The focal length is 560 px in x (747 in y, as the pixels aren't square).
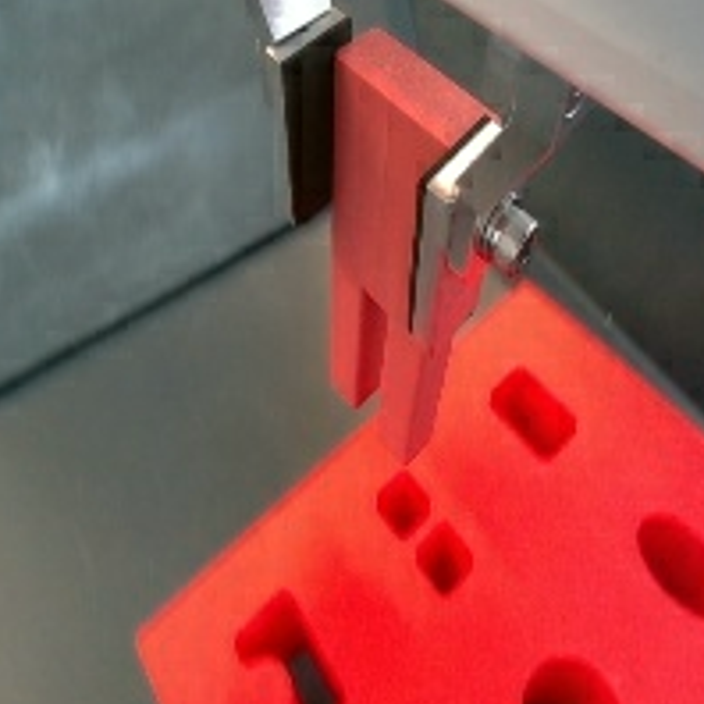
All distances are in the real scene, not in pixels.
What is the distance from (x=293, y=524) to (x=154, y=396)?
0.146 m

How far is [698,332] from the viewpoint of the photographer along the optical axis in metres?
0.300

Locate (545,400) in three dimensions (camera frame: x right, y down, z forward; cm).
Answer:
(9.3, 1.7, 26.7)

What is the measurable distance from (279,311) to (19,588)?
0.188 metres

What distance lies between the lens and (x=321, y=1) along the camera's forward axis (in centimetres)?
13.1

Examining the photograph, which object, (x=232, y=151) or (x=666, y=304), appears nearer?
(x=666, y=304)

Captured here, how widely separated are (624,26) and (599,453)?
20.4 cm

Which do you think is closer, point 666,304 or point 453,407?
point 453,407

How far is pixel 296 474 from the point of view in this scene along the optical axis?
12.10 inches

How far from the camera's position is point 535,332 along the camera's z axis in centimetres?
28.1

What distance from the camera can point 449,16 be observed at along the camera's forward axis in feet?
1.365

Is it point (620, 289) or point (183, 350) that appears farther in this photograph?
point (183, 350)

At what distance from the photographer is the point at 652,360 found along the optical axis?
325mm

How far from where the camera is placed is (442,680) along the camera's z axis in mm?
202

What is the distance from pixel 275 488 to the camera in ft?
0.995

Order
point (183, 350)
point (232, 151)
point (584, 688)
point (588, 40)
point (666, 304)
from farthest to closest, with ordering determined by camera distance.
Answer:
point (232, 151), point (183, 350), point (666, 304), point (584, 688), point (588, 40)

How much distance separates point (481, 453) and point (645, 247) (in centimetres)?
15.2

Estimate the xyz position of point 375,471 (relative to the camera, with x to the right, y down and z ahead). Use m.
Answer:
(0.010, 0.040, 0.248)

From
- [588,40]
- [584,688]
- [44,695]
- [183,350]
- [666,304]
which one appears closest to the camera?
[588,40]

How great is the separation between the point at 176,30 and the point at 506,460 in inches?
12.28

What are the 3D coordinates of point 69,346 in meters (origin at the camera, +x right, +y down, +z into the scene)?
(-0.184, -0.003, 0.359)

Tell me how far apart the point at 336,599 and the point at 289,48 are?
0.157 meters

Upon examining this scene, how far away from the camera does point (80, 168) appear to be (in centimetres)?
36.3
